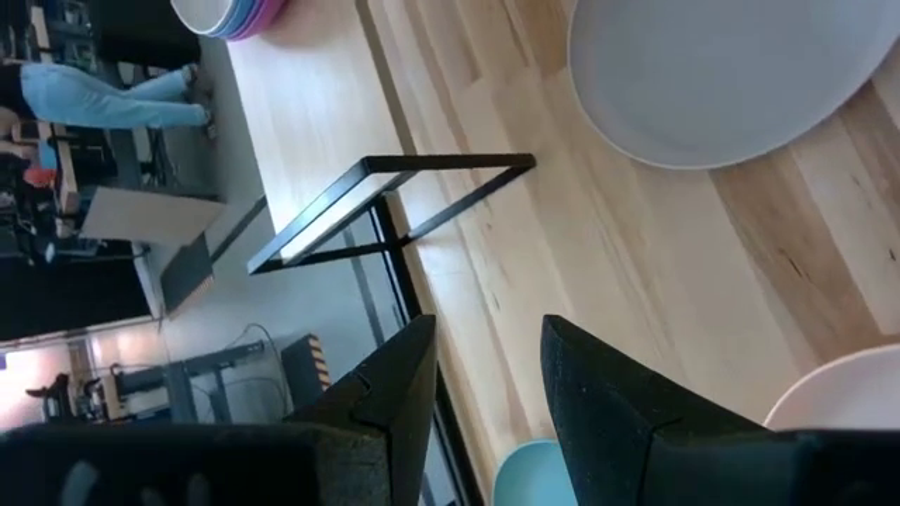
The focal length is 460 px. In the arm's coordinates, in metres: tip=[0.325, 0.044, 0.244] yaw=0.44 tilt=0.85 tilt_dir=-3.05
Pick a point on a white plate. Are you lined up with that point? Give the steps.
White plate: at (710, 78)
Spot straight below the gripper: (766, 260)
Offset right in the image ~ -0.035 m
Offset up in the image ~ 0.117 m
Image right, in the arm's axes = (cos(yaw), sin(yaw)) = (cos(0.44), sin(0.44)) = (0.905, 0.426)
Image up, in the arm's axes = (-sin(yaw), cos(yaw)) = (-0.426, 0.905)
Move = offset right * image right + offset up * image up = -0.035 * (0.905, 0.426) + 0.117 * (-0.426, 0.905) = (-0.082, 0.091) m
New position = tip + move = (0.325, 0.044) + (-0.082, 0.091) = (0.243, 0.135) m
Length of the move = sqrt((-0.082)**2 + 0.091**2) = 0.122 m
Lined up (within 0.02 m)? 0.122 >= 0.02, so no
